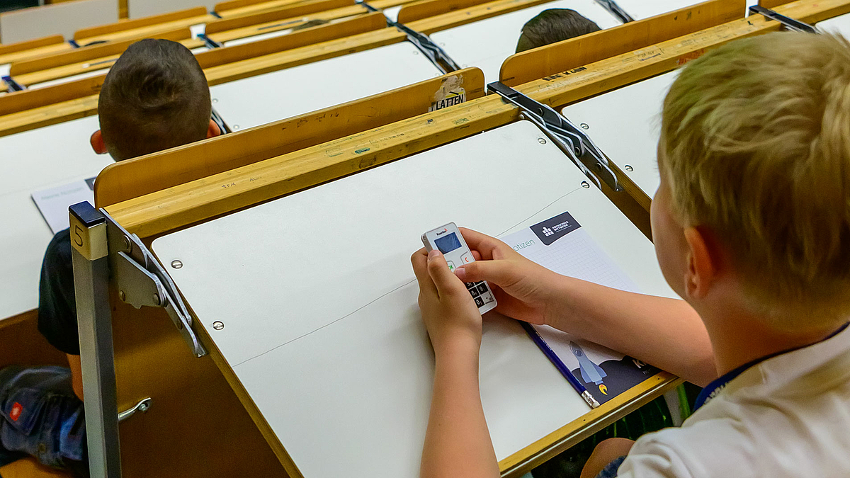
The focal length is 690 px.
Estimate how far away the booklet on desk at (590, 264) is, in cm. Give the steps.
Edge pixels: (532, 225), (625, 390)
Physical span ≈ 30.5 cm
Span in the image = √((625 − 532)² + (390 − 225)²) = 189 px
Depth = focal length × physical span ÷ span in the image = 690 × 30.5 ÷ 189 = 111.3 cm
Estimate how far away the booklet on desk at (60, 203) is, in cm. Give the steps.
Edge pixels: (31, 197), (95, 180)
Physical span ≈ 14.8 cm
Span in the image = √((95 − 31)² + (197 − 180)²) = 66 px
Depth = focal length × physical span ÷ span in the image = 690 × 14.8 ÷ 66 = 154.7 cm
